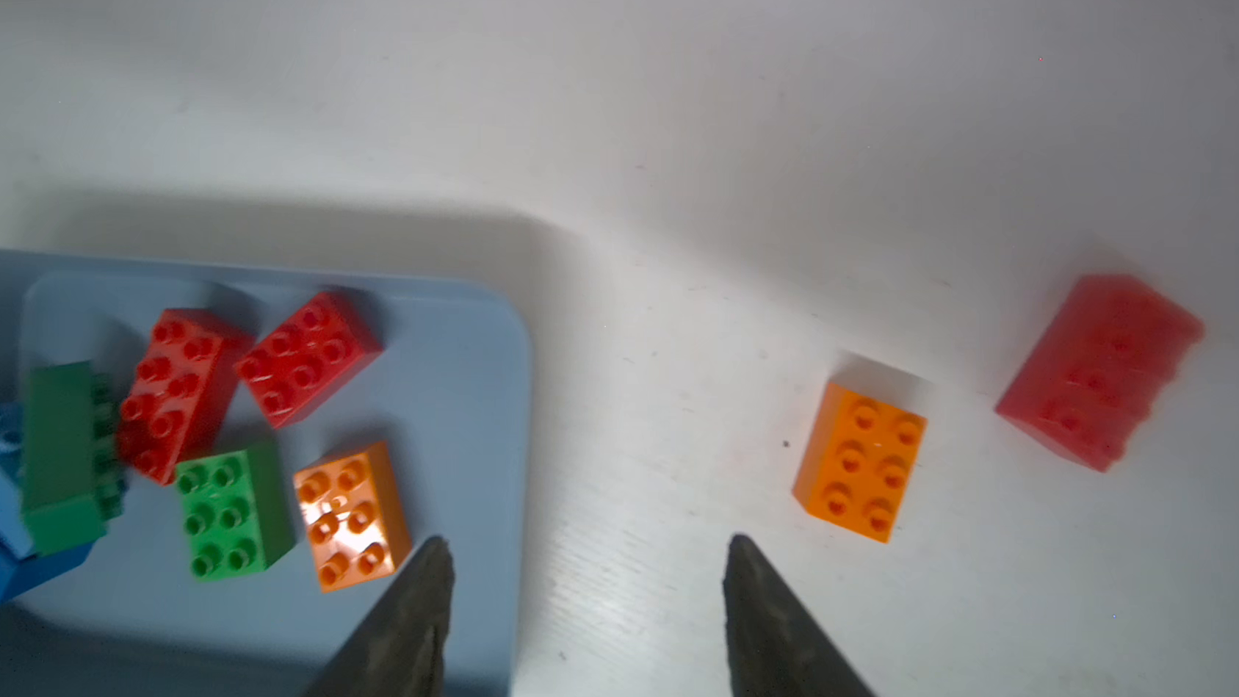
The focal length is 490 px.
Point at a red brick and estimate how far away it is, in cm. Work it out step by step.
Pixel: (1100, 370)
Endpoints: (1048, 447), (1152, 288)
Span in pixels = √((1152 − 1048)² + (447 − 288)²) = 190 px
Real span ≈ 6.7 cm
Depth = focal length × real span / span in pixels = 490 × 6.7 / 190 = 17.3 cm
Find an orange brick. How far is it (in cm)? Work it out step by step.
Pixel: (861, 461)
Endpoints: (838, 526), (879, 401)
Span in pixels = √((879 − 838)² + (526 − 401)²) = 132 px
Real span ≈ 4.7 cm
Depth = focal length × real span / span in pixels = 490 × 4.7 / 132 = 17.4 cm
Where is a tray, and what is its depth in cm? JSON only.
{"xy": [460, 377], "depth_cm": 22.1}
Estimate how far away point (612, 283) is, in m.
0.22
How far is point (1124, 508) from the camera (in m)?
0.20
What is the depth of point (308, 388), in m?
0.20
